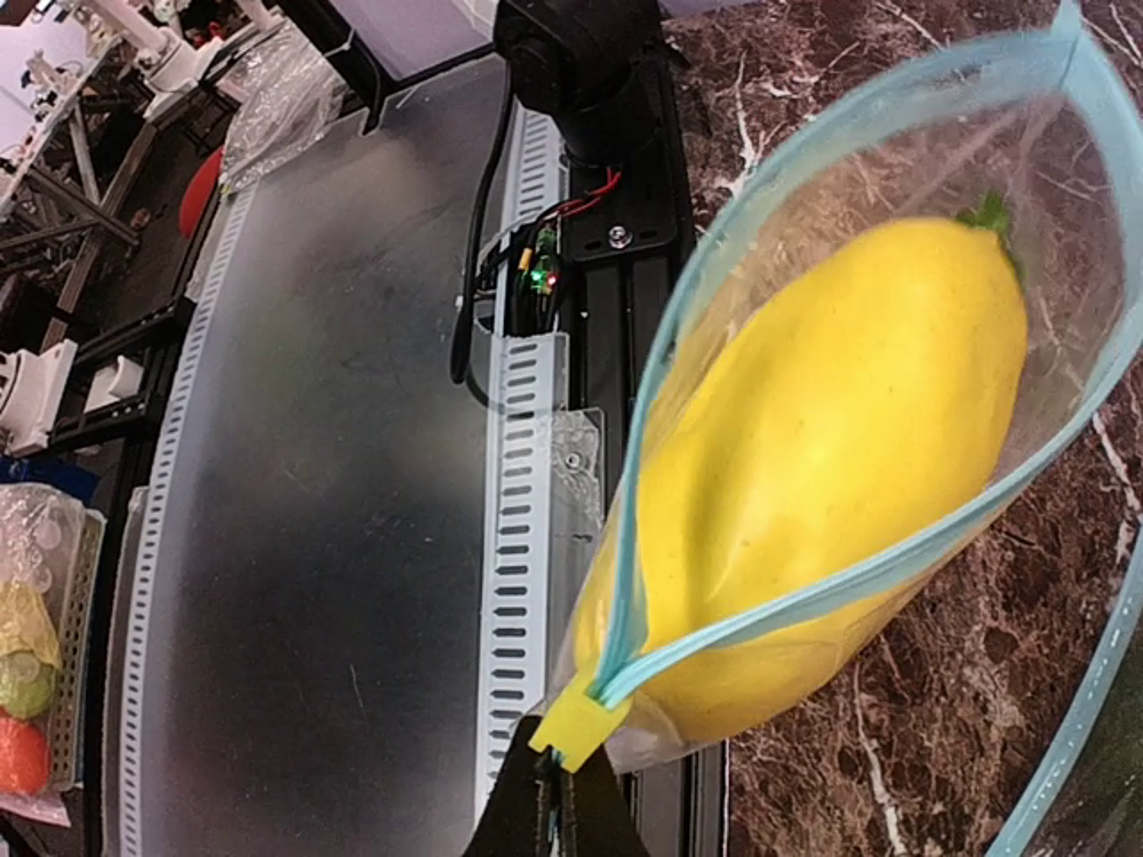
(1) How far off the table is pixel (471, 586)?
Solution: 0.0 inches
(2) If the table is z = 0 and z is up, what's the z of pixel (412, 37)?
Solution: 1.6 inches
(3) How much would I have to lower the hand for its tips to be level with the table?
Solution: 7.5 inches
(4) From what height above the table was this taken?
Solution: 11.3 inches
